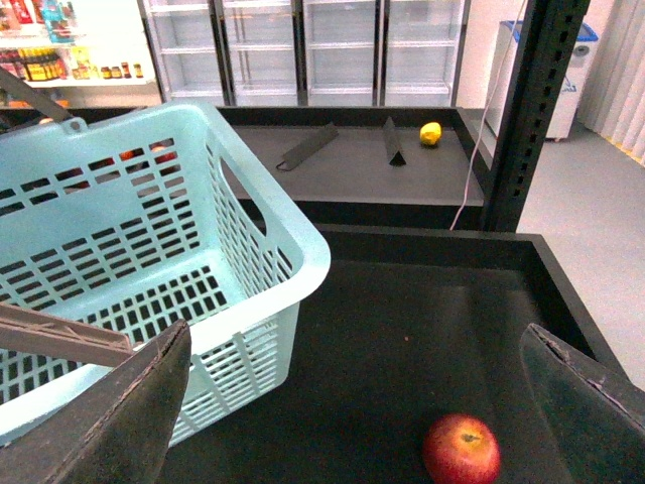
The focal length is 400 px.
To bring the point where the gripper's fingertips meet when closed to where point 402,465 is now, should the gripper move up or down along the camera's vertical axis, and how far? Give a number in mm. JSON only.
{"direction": "down", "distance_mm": 232}

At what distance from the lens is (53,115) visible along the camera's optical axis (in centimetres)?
36.1

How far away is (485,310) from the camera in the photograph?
68.6 centimetres

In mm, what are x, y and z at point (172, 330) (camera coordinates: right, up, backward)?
(-34, -19, -92)

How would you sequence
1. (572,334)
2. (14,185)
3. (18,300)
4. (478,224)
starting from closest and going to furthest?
(14,185) → (18,300) → (572,334) → (478,224)

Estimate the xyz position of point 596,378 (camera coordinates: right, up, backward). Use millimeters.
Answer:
(53, -26, -77)

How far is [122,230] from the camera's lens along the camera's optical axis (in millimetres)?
447

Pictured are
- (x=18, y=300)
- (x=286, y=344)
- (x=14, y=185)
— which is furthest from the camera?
(x=18, y=300)

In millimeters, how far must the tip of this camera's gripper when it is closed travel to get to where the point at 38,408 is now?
180

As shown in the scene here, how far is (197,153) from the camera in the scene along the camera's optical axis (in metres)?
0.436

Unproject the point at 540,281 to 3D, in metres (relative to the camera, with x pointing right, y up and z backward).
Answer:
(0.375, -0.060, -0.686)

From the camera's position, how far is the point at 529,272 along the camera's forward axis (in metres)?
0.732

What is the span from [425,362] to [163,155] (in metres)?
0.453

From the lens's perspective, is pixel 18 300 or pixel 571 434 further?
pixel 18 300

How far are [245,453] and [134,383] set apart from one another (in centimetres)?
46.8

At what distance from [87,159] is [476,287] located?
2.090ft

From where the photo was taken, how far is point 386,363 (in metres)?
0.594

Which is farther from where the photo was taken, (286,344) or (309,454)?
(309,454)

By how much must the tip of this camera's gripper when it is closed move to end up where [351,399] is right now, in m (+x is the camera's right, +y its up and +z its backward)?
(0.031, -0.185, -0.443)

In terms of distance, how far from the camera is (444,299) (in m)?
0.709

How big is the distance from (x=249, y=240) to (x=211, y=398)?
0.138 meters

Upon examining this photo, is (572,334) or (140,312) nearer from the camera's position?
(140,312)

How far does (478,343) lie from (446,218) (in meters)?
0.315

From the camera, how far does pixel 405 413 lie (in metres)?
0.523

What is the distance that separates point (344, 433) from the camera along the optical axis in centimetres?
50.3

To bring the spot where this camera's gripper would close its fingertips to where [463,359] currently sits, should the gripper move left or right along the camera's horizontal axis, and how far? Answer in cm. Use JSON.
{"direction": "right", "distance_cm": 20.2}

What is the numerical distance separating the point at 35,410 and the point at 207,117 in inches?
11.40
